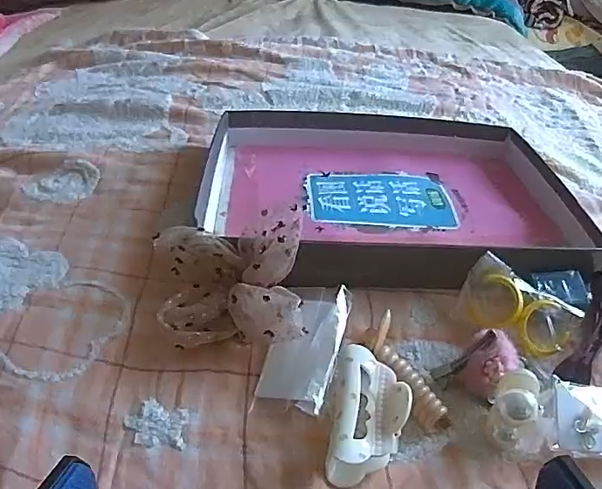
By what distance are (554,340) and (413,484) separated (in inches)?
5.64

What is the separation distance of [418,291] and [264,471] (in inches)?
6.69

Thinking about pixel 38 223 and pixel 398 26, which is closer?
pixel 38 223

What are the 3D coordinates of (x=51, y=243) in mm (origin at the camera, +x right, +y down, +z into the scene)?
(-193, -6, 387)

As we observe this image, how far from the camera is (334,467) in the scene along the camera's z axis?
0.256m

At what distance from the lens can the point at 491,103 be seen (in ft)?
2.315

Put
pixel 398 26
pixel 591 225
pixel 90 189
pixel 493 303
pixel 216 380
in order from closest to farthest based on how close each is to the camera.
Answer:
pixel 216 380
pixel 493 303
pixel 591 225
pixel 90 189
pixel 398 26

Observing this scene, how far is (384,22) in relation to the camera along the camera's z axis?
1.080 m

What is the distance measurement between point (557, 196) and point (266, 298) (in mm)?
295

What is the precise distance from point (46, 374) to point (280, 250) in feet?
0.516

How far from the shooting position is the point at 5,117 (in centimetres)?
59.8

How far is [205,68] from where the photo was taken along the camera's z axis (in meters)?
0.704

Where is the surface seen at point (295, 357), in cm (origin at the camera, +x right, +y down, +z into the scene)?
(-0.3, 6.3, 29.8)

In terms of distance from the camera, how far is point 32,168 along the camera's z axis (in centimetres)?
47.7

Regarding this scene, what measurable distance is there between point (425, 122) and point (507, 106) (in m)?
0.256

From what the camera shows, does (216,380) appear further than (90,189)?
No

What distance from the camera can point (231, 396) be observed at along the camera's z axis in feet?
0.942

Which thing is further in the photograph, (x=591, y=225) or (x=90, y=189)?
(x=90, y=189)

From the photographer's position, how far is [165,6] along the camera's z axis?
115.5 cm

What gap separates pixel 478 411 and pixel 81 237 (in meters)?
0.310

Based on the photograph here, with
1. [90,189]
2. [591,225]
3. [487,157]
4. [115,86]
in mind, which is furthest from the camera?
[115,86]

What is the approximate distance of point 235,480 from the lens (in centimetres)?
24.9

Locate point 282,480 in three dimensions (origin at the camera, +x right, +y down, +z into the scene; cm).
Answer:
(-1.0, 11.7, 25.0)
